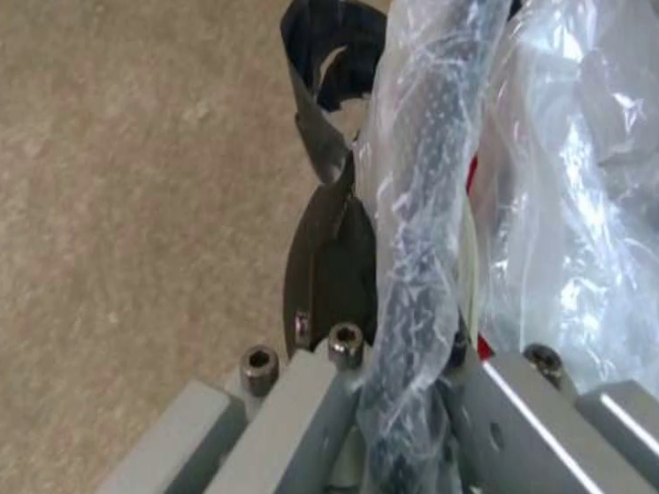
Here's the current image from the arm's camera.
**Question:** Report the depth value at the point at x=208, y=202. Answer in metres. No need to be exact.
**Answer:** approx. 0.42 m

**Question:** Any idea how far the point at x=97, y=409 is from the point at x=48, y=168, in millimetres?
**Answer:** approx. 171 mm

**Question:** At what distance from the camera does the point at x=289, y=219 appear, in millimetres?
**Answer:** approx. 432 mm

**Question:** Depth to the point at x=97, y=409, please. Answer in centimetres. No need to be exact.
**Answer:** approx. 35 cm

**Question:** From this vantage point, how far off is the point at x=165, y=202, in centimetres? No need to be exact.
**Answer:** approx. 41 cm

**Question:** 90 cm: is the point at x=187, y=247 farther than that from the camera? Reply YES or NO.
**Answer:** NO

